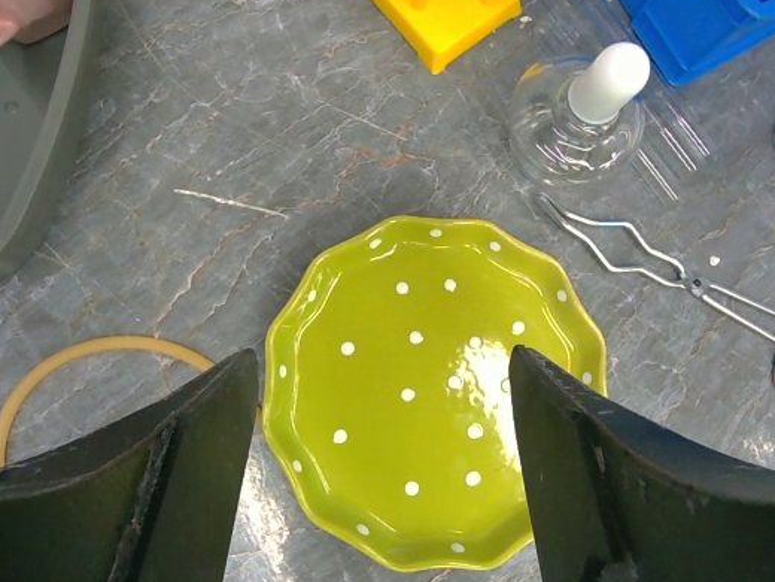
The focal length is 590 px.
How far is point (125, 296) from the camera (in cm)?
33.4
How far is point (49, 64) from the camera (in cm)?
34.9
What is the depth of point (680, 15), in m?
0.358
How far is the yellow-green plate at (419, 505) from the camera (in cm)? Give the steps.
Actual span: about 19.0 cm
Edges: (345, 540), (504, 231)
Span in the image = sqrt((504 - 345)^2 + (540 - 231)^2) = 348 px
Depth = focal length * actual span / span in the image = 590 * 19.0 / 348 = 32.2 cm
